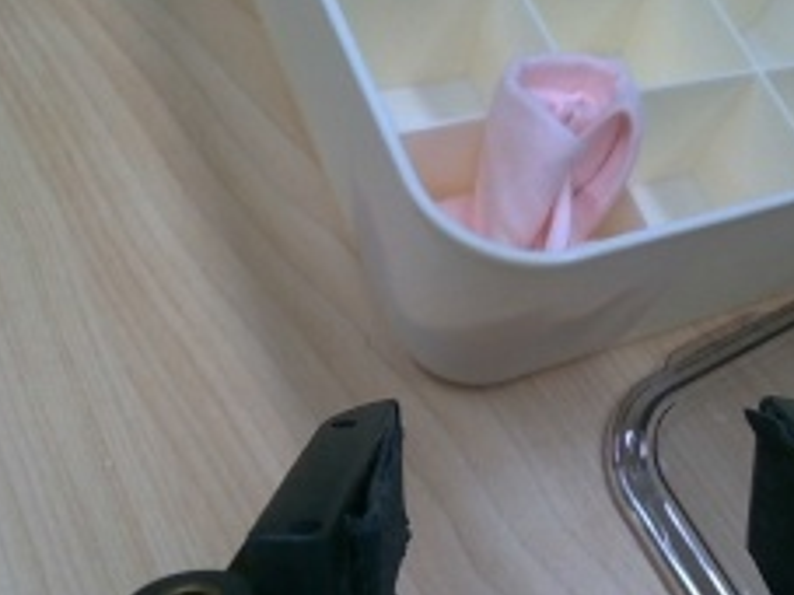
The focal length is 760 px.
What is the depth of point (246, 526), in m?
0.191
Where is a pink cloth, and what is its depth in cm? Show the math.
Location: (561, 141)
Edges: (487, 120), (624, 182)
Size in the image = √((624 - 487)² + (182 - 120)²) = 150 px
Real size ≈ 3.7 cm
Depth = focal length · real size / size in the image = 760 · 3.7 / 150 = 18.7 cm
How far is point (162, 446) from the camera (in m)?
0.194
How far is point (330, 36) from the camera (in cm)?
16.6
